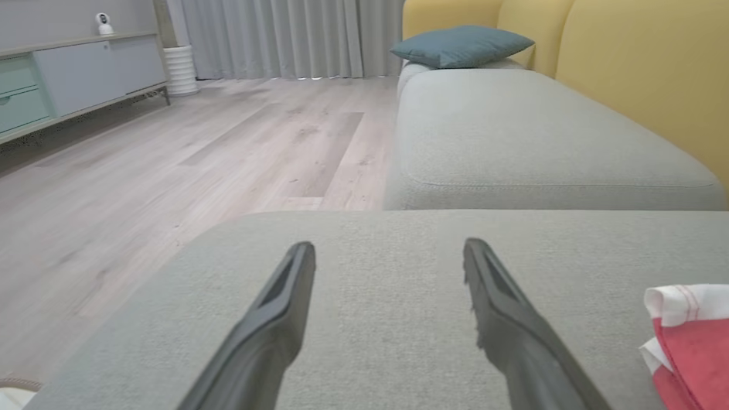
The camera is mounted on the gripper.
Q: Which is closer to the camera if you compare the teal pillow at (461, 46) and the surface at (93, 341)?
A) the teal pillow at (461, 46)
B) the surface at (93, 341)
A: B) the surface at (93, 341)
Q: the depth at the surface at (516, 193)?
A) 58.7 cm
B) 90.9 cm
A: A) 58.7 cm
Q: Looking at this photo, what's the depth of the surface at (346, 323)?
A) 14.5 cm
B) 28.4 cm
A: B) 28.4 cm
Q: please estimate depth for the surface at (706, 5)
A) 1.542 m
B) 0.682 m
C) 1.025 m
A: B) 0.682 m
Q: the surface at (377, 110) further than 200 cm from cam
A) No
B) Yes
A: B) Yes
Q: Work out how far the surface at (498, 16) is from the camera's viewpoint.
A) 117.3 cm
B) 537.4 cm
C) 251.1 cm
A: C) 251.1 cm
